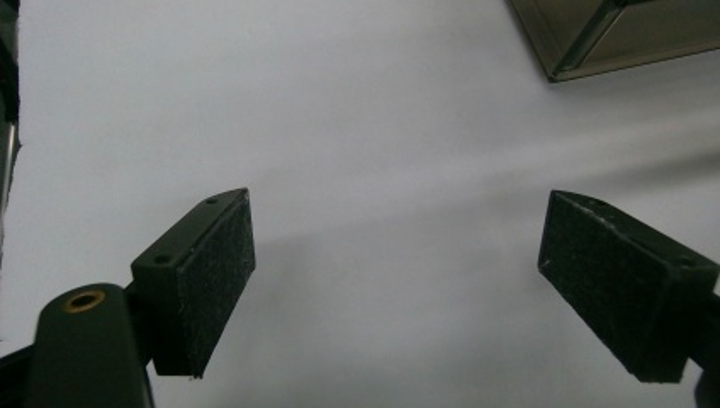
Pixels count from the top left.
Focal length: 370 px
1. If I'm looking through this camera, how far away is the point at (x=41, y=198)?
I'd estimate 133 millimetres.
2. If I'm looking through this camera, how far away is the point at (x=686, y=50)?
I'd estimate 144 millimetres.
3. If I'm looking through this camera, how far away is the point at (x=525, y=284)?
I'd estimate 124 millimetres.
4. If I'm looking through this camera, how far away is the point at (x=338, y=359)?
I'd estimate 117 millimetres.
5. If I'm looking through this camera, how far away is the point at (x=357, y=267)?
I'd estimate 126 millimetres.
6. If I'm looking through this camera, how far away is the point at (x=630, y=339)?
I'd estimate 69 millimetres.
